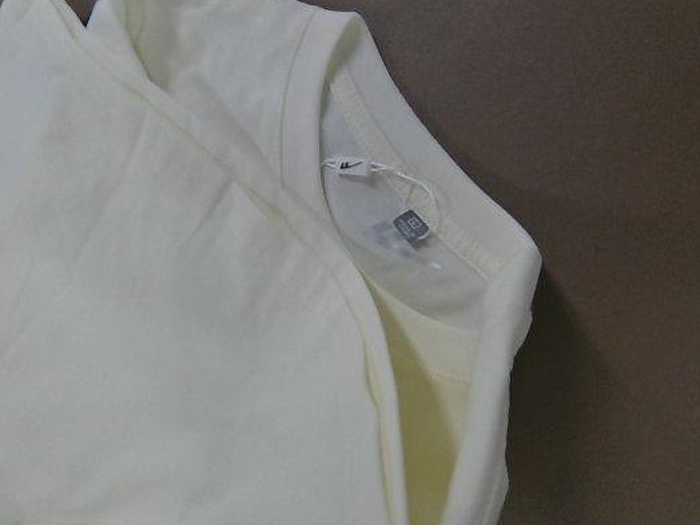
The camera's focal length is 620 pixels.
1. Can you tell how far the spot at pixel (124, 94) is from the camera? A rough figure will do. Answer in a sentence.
The spot at pixel (124, 94) sits about 32 centimetres away.
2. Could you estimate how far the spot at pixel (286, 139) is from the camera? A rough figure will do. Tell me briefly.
Estimated at 30 centimetres.
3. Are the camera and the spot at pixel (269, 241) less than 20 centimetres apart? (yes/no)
no
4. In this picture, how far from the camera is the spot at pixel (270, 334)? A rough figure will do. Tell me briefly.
Roughly 30 centimetres from the viewpoint.
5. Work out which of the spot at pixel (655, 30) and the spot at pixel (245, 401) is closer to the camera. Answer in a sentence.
The spot at pixel (655, 30) is nearer the lens.
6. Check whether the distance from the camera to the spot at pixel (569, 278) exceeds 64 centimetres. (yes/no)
no
